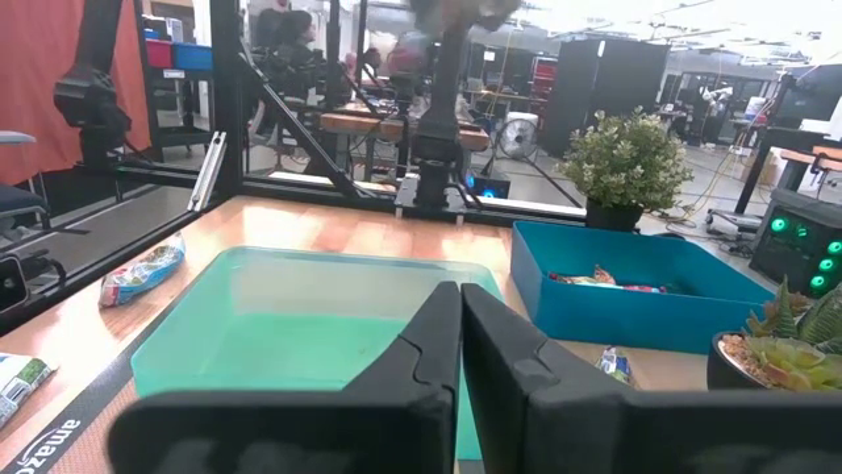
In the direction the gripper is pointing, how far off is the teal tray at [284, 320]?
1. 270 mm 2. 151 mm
1.
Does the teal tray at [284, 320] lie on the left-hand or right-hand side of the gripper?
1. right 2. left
2.
